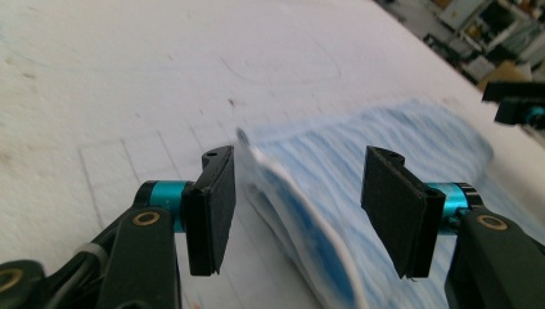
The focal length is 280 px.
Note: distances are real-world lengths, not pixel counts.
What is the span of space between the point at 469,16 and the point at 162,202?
4502 mm

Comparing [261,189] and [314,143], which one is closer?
[261,189]

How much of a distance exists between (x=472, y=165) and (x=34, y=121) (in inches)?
14.25

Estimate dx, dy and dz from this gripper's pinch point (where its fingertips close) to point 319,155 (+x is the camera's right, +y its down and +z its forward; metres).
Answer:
(0.025, -0.007, 0.092)

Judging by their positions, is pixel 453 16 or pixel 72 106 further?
pixel 453 16

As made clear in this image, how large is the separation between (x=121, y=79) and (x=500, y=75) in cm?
303.1

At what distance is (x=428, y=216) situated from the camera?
69 millimetres

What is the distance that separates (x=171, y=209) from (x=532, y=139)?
1.933 ft

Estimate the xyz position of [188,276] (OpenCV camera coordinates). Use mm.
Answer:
(-37, 53, 120)

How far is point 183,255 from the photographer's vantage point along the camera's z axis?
108 mm

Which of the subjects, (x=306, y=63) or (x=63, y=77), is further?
(x=306, y=63)

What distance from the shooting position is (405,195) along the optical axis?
77 millimetres

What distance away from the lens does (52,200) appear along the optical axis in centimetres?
11.8

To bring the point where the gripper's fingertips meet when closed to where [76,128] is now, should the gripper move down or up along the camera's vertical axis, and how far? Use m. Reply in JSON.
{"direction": "up", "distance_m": 0.021}

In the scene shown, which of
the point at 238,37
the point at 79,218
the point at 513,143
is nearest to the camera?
the point at 79,218

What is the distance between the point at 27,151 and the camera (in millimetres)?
126

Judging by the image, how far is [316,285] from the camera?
0.135 meters

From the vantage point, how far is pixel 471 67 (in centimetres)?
275.9

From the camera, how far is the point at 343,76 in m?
0.306

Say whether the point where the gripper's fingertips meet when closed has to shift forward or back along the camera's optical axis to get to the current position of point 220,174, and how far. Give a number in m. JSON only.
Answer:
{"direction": "back", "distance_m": 0.032}

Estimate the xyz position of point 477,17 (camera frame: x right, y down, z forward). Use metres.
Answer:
(2.448, -1.637, 3.308)

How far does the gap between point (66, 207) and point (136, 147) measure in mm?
44

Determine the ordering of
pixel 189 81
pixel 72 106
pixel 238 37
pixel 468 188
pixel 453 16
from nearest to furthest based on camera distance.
pixel 468 188, pixel 72 106, pixel 189 81, pixel 238 37, pixel 453 16

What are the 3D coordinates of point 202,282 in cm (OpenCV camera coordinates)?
(-3.1, 5.6, 12.1)

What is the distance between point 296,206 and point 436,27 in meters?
4.118

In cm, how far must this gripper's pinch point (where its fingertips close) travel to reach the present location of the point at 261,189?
5.5

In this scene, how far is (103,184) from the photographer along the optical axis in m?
0.130
